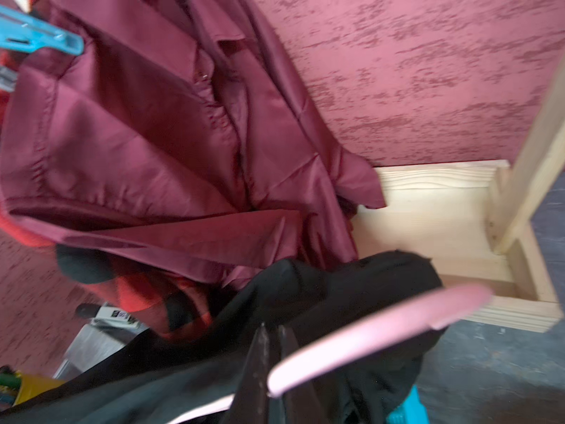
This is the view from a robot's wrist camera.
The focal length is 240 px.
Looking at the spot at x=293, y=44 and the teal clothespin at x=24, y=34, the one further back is the spot at x=293, y=44.
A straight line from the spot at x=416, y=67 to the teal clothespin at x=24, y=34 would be 441mm long.
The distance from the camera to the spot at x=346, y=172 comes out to 461mm.
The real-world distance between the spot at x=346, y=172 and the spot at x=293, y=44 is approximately 227mm.
